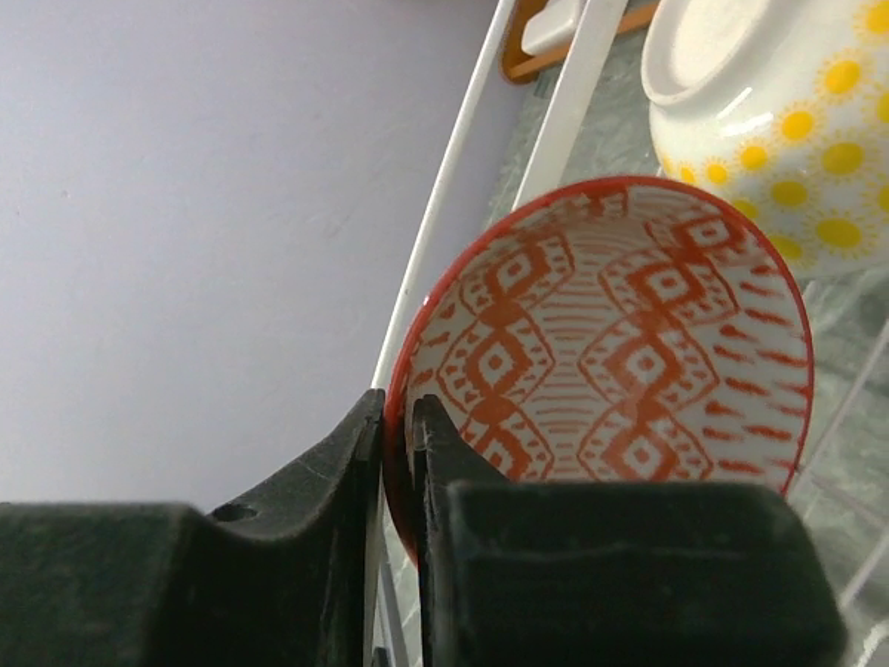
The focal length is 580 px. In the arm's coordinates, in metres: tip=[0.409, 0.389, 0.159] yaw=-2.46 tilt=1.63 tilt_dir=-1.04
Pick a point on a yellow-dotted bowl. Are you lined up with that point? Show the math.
Yellow-dotted bowl: pixel (765, 73)
Spot straight below the gripper: (723, 478)
Gap right in the image ≈ 0.092 m
Gap up in the image ≈ 0.048 m
Image right, in the arm's axes = (cos(yaw), sin(yaw)) = (cos(-2.46), sin(-2.46)) = (-0.777, -0.630)
Image up, in the arm's axes = (-sin(yaw), cos(yaw)) = (0.630, -0.777)
Move = gap right × image right + gap up × image up = 0.092 × (-0.777, -0.630) + 0.048 × (0.630, -0.777) = (-0.041, -0.095) m
Goal = tip + move = (0.409, 0.389) + (-0.041, -0.095) = (0.368, 0.294) m
Distance to move = √((-0.041)² + (-0.095)²) = 0.103 m
Lined up (within 0.02 m)? 0.103 ≥ 0.02, so no
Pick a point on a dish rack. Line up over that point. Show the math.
Dish rack: pixel (578, 80)
Spot straight below the gripper: (723, 478)
Gap right in the image ≈ 0.057 m, after correcting for the viewing angle (in raw pixels, the point is left of the landing spot)
Gap up in the image ≈ 0.124 m
Image right, in the arm's axes = (cos(yaw), sin(yaw)) = (cos(-2.46), sin(-2.46)) = (-0.777, -0.630)
Image up, in the arm's axes = (-sin(yaw), cos(yaw)) = (0.630, -0.777)
Move = gap right × image right + gap up × image up = 0.057 × (-0.777, -0.630) + 0.124 × (0.630, -0.777) = (0.034, -0.132) m
Goal = tip + move = (0.409, 0.389) + (0.034, -0.132) = (0.443, 0.257) m
Distance to move = √(0.034² + (-0.132)²) = 0.136 m
Lined up to begin with (within 0.02 m)? 0.136 ≥ 0.02, so no
